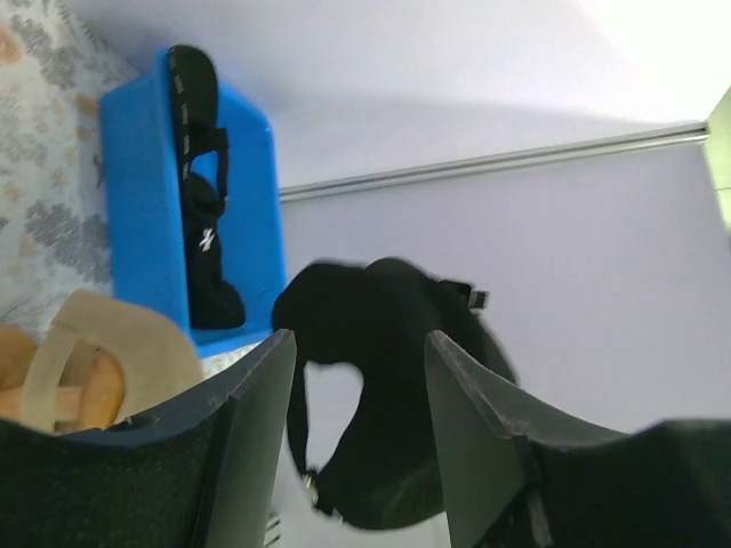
**What's the depth of the point at (x=300, y=98) in this frame in millimetres?**
755 mm

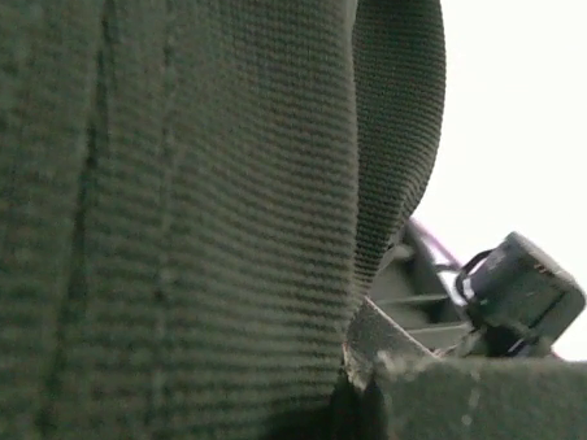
**What's the depth of the point at (x=65, y=268) in this frame in millimetres?**
49 mm

